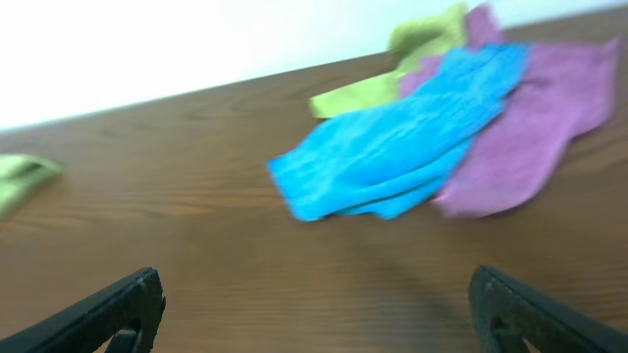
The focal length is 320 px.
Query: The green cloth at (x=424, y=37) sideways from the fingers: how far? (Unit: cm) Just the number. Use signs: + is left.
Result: -15.4
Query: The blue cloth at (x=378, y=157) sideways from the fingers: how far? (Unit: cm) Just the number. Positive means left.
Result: -6.1
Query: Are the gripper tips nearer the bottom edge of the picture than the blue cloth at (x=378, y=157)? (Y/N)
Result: Y.
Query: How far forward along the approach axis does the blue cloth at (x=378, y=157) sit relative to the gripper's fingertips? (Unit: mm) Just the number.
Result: 203
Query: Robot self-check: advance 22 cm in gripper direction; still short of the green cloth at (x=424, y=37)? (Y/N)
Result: Y.
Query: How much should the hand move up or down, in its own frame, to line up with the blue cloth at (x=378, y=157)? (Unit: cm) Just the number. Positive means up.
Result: -3.6
